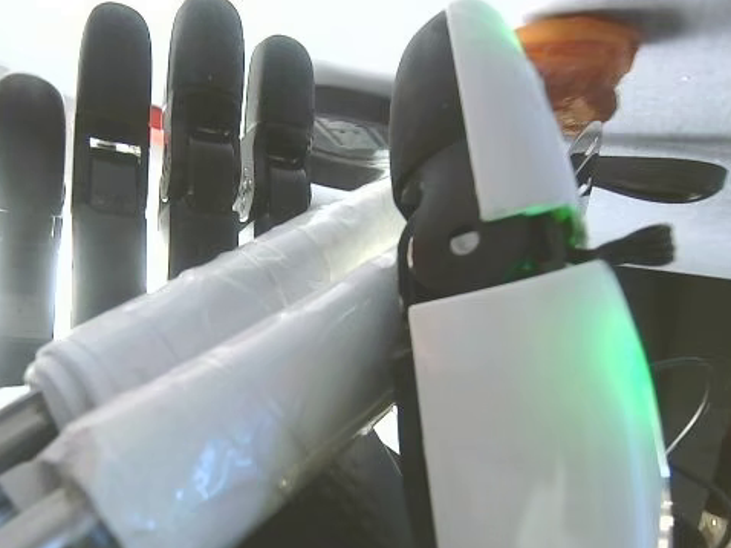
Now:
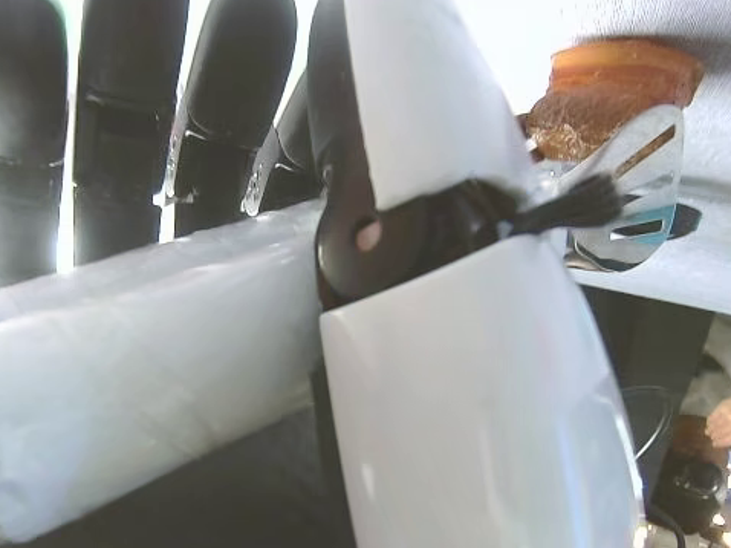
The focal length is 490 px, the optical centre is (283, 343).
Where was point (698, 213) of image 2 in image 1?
[723, 171]
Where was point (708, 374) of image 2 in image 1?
out of view
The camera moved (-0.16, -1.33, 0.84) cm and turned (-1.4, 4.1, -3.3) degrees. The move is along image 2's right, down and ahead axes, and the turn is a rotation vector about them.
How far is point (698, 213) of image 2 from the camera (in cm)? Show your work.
Same point in image 1: (723, 171)
Lens distortion: too large to triangulate
Estimated depth ~ 23.0 cm
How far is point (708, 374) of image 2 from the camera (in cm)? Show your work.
Same point in image 1: out of view, so can't triangulate
Estimated depth ~ 108.5 cm
